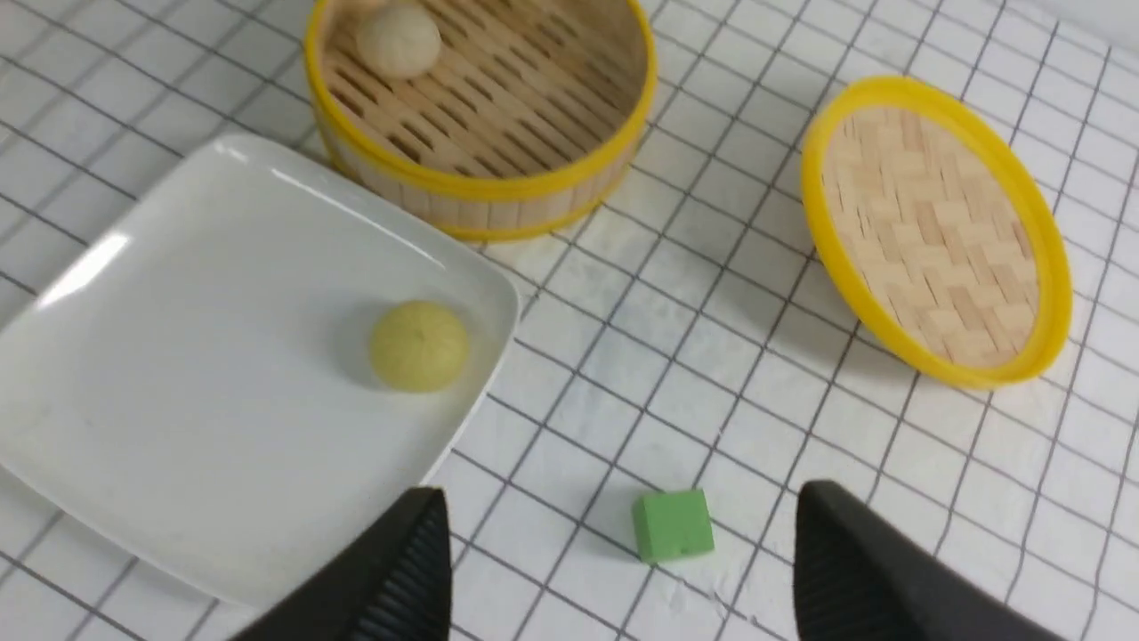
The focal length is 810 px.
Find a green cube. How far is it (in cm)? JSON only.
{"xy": [670, 513], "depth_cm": 43.6}
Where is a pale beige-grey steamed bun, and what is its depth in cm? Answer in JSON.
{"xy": [397, 36], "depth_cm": 53.3}
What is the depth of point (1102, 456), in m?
0.526
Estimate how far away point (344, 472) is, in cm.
45.4
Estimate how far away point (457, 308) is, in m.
0.503
